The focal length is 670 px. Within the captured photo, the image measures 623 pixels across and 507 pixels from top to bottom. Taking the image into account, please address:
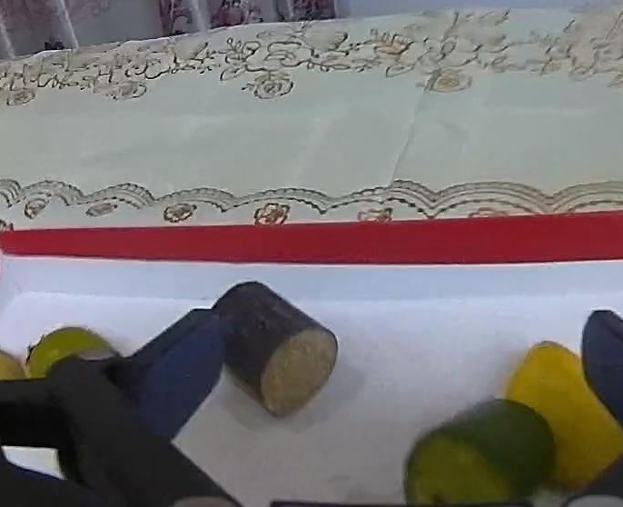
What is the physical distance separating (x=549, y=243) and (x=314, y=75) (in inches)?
10.15

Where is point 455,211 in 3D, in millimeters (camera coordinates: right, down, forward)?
(65, -19, 301)

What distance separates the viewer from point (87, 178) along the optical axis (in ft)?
1.31

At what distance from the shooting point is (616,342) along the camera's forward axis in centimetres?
11.2

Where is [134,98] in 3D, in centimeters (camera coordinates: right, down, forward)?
(-13.2, -11.0, 48.0)

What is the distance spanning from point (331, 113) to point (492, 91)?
0.324 feet

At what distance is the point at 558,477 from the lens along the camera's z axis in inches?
6.82

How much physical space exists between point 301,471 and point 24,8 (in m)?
0.95

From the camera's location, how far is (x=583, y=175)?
11.92 inches

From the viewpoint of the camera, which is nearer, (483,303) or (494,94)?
(483,303)

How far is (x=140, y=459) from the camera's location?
72 millimetres

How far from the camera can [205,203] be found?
13.83 inches

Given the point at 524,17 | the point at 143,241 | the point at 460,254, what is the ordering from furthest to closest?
1. the point at 524,17
2. the point at 143,241
3. the point at 460,254

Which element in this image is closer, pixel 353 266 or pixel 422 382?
pixel 422 382

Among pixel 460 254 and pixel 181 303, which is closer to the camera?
pixel 460 254

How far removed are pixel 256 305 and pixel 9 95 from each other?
0.43 metres

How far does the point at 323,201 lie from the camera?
1.086 ft

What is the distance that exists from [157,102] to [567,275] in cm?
32.6

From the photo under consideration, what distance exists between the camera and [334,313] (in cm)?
26.3

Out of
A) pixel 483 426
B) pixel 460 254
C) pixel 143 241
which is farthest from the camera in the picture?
pixel 143 241

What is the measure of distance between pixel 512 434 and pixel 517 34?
0.37 meters

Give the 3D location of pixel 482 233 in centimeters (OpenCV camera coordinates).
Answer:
(6.2, -0.7, 24.0)

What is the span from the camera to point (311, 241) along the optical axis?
0.26m
